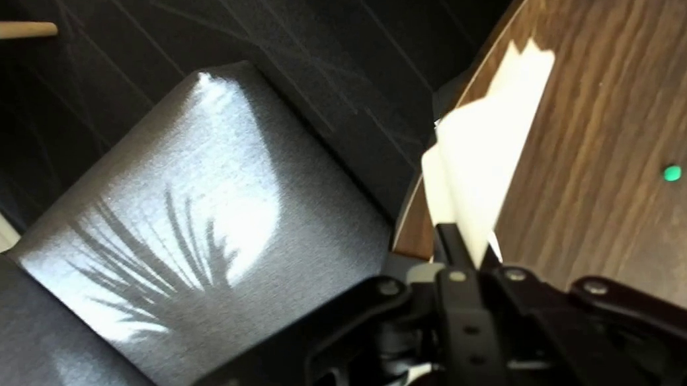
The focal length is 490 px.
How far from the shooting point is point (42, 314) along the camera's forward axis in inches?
42.59

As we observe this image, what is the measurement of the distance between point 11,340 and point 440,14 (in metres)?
1.166

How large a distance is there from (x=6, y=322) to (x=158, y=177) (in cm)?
45.4

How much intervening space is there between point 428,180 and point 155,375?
1169 millimetres

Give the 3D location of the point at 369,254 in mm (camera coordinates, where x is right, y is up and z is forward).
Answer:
(57, -132, 1029)

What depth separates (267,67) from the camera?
1.262 m

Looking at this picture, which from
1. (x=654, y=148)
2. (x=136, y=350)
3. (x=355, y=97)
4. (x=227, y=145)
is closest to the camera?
(x=654, y=148)

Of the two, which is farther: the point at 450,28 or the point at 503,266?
the point at 450,28

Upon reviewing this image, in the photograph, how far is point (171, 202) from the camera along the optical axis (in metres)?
0.972

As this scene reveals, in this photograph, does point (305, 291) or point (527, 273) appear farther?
point (305, 291)

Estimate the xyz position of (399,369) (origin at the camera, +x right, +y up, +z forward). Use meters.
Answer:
(0.014, -0.045, 0.121)

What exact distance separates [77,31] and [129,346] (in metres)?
0.823

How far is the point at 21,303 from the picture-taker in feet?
3.523

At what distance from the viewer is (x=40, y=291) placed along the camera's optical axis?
1.106m

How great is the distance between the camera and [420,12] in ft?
3.775

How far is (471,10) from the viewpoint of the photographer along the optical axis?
1130 millimetres

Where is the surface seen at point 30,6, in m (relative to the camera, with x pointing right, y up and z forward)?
(-0.809, 0.482, 1.317)

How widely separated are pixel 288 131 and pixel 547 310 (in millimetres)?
975

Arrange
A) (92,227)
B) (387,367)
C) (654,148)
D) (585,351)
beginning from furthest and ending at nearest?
(92,227), (654,148), (387,367), (585,351)

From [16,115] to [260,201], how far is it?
95.2 cm

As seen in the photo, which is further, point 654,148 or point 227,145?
point 227,145

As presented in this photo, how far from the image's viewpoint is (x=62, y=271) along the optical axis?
1091mm

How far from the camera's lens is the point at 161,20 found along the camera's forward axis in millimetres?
1267
